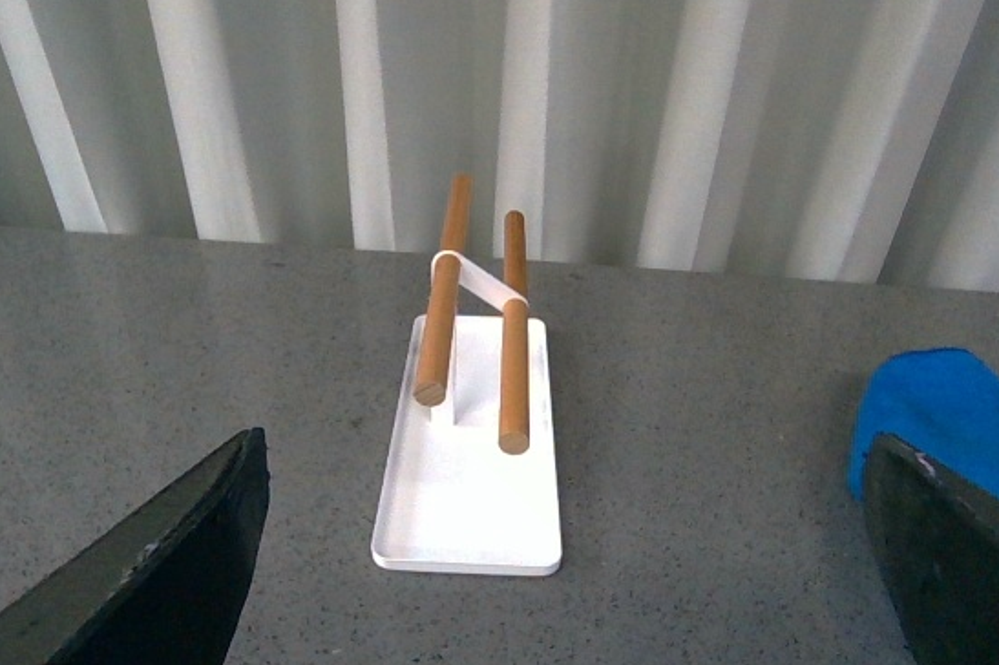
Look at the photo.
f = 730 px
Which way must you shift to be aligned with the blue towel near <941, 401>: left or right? Right.
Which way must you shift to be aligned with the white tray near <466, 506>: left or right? Left.
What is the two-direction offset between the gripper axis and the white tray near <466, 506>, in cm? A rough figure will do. 2 cm left, 26 cm down.
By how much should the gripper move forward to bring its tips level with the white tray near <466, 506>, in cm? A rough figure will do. Around 25 cm.
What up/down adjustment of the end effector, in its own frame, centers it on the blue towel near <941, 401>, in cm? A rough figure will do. 20 cm down.
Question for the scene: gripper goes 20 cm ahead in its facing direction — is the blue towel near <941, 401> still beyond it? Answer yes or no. Yes.
